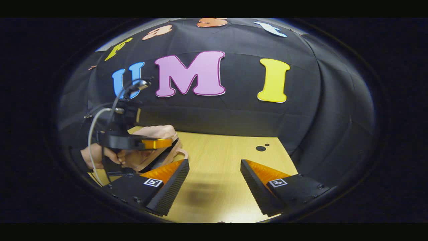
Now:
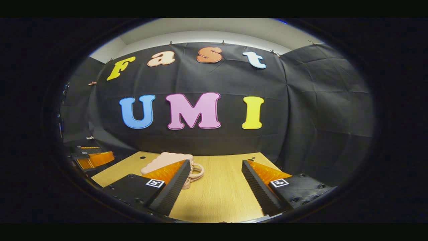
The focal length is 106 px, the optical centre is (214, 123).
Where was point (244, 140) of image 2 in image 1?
[259, 116]
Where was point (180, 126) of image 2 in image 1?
[170, 92]
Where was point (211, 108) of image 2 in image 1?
[212, 68]
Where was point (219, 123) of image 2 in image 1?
[224, 89]
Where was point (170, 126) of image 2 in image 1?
[158, 92]
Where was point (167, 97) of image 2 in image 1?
[156, 61]
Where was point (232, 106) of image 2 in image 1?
[243, 68]
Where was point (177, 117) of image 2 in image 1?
[166, 82]
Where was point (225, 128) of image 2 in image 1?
[232, 96]
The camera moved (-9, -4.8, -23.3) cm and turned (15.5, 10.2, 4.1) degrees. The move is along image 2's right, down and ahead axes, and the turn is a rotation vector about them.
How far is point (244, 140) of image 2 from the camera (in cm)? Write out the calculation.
In image 1: (259, 116)
Lens distortion: small
Without the rotation = (259, 116) rotated by (-15.5, -10.2, -4.1) degrees = (239, 142)
Parallax in x = 239 − 244 = -5 px, too small to triangulate
Estimated depth ≈ 81.4 cm
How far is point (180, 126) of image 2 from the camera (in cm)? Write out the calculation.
In image 1: (170, 92)
Lens distortion: too large to triangulate
Estimated depth ≈ 72.6 cm
